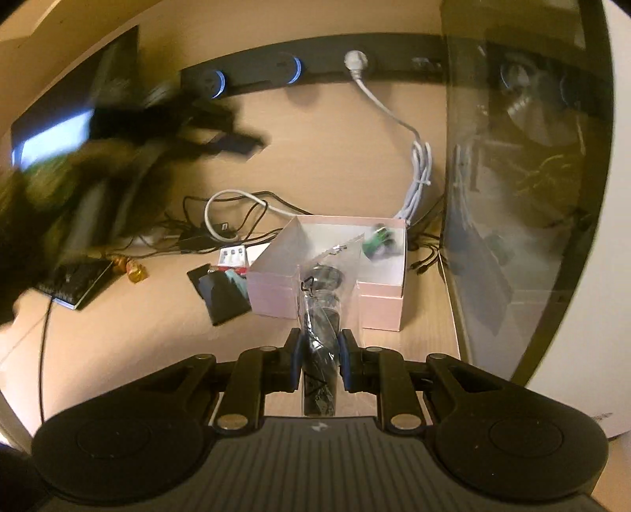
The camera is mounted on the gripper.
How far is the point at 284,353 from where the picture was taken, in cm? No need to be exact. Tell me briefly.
Approximately 10 cm.
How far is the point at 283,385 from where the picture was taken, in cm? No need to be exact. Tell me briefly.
Approximately 9 cm.
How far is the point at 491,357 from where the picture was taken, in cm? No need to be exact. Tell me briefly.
Approximately 19 cm.
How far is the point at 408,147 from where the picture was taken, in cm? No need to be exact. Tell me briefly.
Approximately 46 cm.
